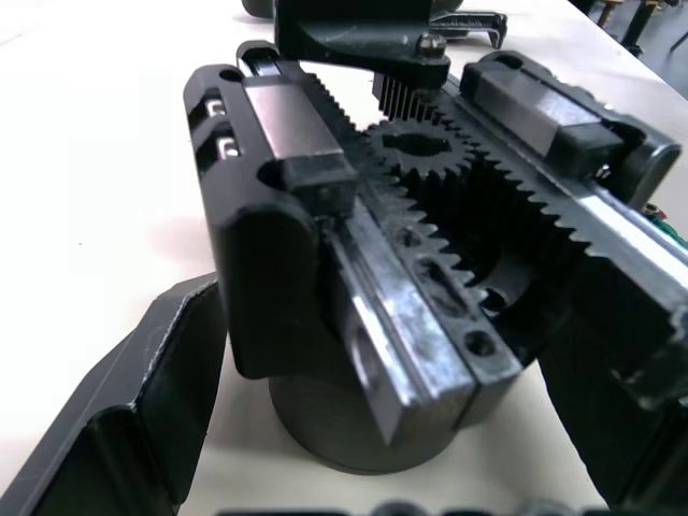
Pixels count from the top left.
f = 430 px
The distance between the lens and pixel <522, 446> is 3 inches.
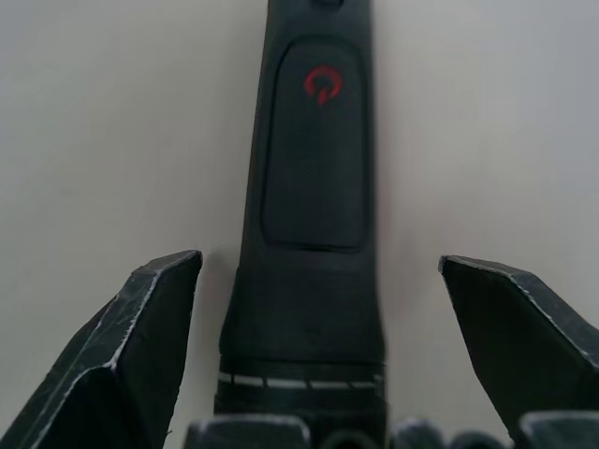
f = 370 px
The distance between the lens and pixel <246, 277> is 3 inches.
